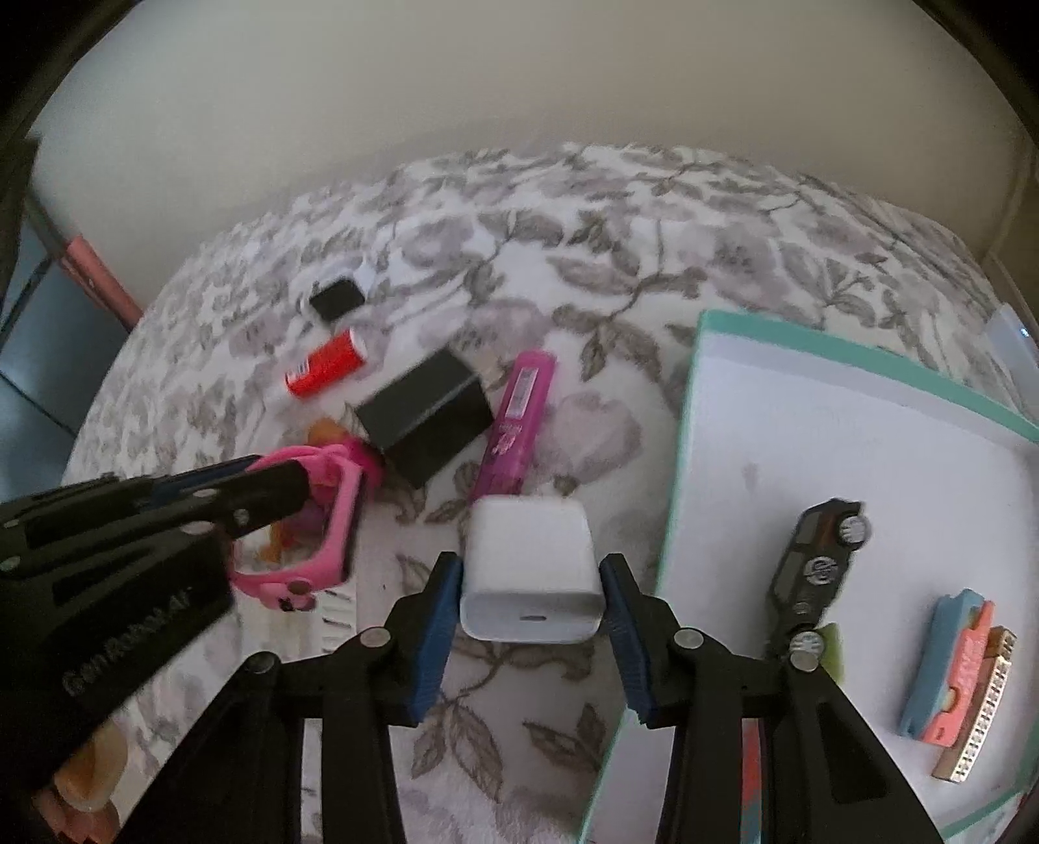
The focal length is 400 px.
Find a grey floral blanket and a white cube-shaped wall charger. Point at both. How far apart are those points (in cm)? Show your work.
Grey floral blanket: pixel (597, 256), depth ≈ 22.8 cm
White cube-shaped wall charger: pixel (532, 584), depth ≈ 10.7 cm
Offset across the image ≈ 16.8 cm
Depth offset = 22.8 - 10.7 = 12.1 cm
Straight-line distance = sqrt(offset across the image^2 + depth offset^2) = sqrt(16.8^2 + 12.1^2) = 20.7 cm
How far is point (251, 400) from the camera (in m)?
0.241
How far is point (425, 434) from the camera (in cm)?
15.9
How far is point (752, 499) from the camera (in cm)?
14.7
